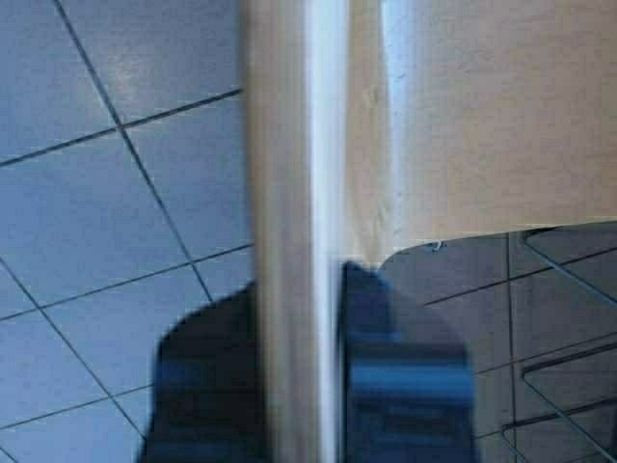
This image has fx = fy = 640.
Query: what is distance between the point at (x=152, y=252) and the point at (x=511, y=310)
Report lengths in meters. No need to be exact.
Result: About 0.70 m.
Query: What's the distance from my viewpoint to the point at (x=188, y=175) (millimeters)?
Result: About 1005 mm.
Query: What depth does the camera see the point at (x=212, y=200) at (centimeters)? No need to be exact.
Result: About 104 cm.
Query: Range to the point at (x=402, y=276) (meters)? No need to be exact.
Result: About 1.17 m.
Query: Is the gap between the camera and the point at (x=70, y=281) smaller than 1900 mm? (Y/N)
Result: Y.
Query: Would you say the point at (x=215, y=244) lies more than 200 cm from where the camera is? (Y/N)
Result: N.
